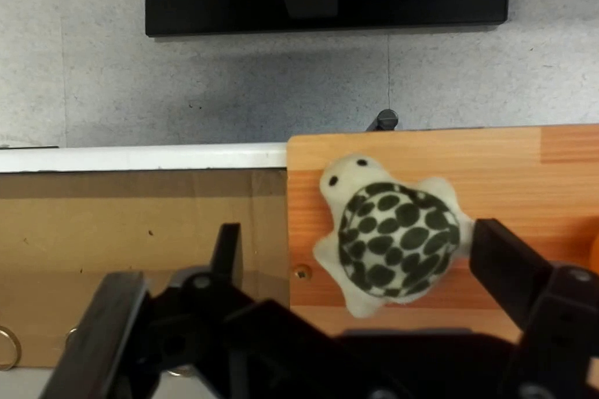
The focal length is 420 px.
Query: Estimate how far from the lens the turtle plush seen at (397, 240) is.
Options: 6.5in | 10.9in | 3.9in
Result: 6.5in
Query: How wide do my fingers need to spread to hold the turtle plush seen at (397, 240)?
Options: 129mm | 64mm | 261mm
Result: 64mm
